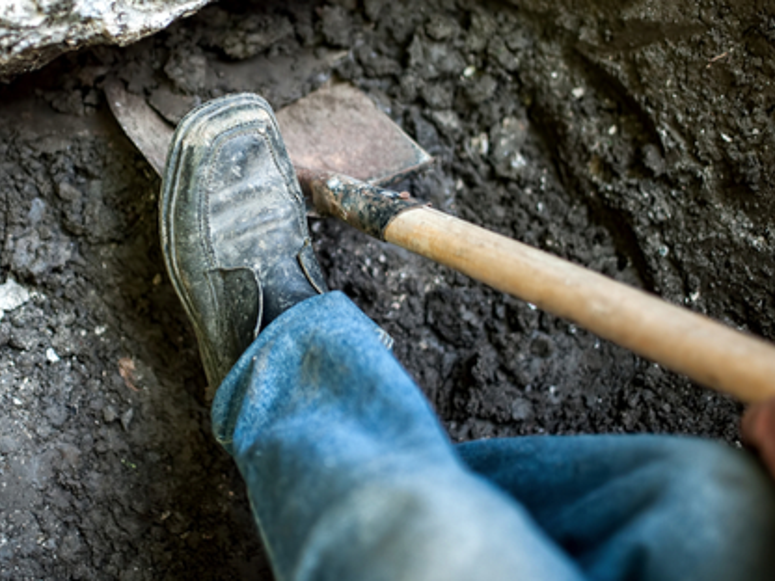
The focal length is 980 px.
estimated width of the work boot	0.12 m
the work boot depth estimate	0.87 m
